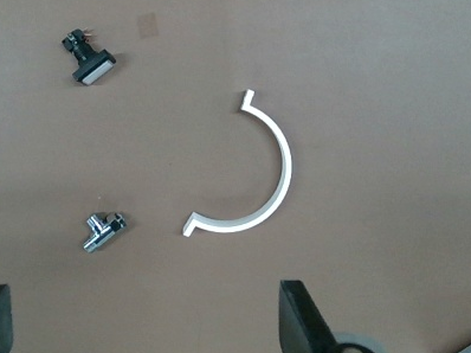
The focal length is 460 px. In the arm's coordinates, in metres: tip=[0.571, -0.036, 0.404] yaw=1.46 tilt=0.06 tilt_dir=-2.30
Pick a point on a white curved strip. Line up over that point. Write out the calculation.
White curved strip: pixel (221, 226)
Spot straight below the gripper: (184, 151)
Error right in the picture ~ 0.044 m
Error up in the picture ~ -0.091 m
Picture right, in the arm's axes = (cos(yaw), sin(yaw)) = (cos(1.46), sin(1.46)) = (0.111, 0.994)
Picture up, in the arm's axes = (-sin(yaw), cos(yaw)) = (-0.994, 0.111)
Move = error right * picture right + error up * picture up = 0.044 * (0.111, 0.994) + (-0.091) * (-0.994, 0.111) = (0.095, 0.034) m
New position = tip + move = (0.571, -0.036) + (0.095, 0.034) = (0.666, -0.002) m
Length of the move = sqrt(0.095**2 + 0.034**2) = 0.101 m
Lined up to begin with (within 0.02 m)? 0.101 >= 0.02, so no
